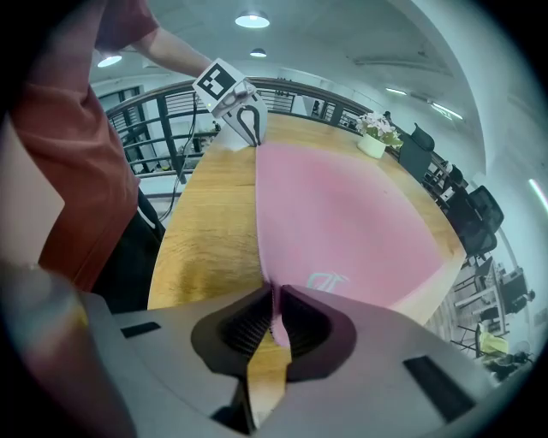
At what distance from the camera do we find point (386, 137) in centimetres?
39.7

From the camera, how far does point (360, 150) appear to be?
1.585 feet

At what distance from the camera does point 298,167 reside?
0.802 ft

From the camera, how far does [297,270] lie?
0.131 meters

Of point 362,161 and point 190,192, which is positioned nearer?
point 190,192

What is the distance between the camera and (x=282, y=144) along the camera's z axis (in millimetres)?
332

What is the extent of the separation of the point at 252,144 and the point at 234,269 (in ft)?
0.946

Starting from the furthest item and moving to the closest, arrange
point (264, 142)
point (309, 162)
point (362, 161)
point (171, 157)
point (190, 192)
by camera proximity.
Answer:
1. point (171, 157)
2. point (362, 161)
3. point (264, 142)
4. point (309, 162)
5. point (190, 192)

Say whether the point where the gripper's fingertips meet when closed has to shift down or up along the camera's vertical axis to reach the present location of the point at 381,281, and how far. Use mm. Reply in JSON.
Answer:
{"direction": "down", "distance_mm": 28}

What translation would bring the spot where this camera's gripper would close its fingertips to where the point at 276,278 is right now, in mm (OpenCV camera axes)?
(5, 7, 19)

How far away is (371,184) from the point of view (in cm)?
26.6

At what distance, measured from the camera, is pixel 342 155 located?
0.369 m

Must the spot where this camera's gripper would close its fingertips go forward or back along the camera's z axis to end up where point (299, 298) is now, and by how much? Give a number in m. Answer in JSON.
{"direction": "back", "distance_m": 0.026}

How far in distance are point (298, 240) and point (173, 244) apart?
145mm

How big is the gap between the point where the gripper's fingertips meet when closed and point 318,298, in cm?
4.5

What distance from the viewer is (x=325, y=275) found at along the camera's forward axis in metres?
0.132

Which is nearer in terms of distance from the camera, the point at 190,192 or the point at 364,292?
the point at 364,292

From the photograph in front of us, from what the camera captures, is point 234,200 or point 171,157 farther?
point 171,157

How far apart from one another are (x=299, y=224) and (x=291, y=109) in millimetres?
5636

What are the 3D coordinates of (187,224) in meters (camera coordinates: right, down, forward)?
(-0.112, 0.005, 0.141)

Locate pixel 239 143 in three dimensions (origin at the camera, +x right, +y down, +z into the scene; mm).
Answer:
(-100, -201, 299)

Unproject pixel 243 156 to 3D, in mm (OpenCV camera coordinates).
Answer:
(-74, -137, 256)

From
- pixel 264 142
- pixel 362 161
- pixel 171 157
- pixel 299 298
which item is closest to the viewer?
pixel 299 298

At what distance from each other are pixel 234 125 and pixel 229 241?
26.7 cm

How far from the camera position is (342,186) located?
0.754 feet

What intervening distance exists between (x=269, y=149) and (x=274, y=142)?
59 mm

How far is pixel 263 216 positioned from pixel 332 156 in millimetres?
306
